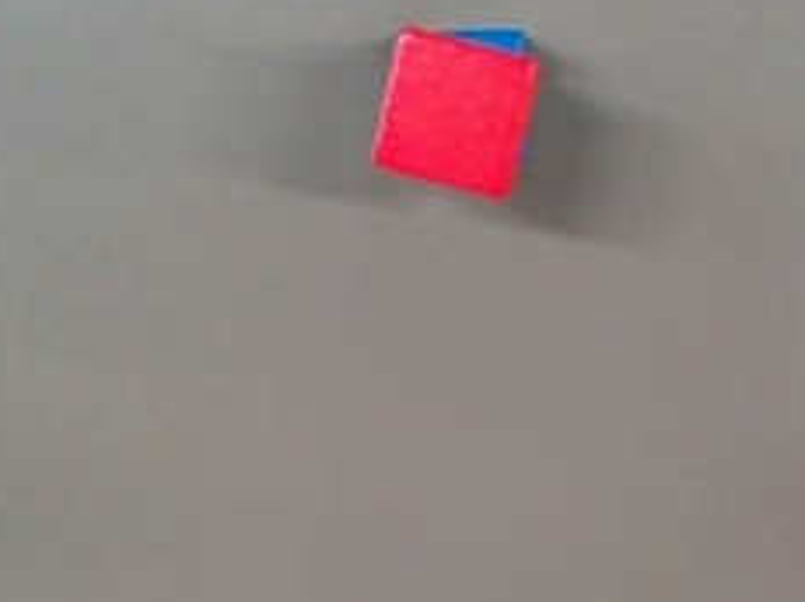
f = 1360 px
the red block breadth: 2.0 inches.
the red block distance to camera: 18.8 inches.
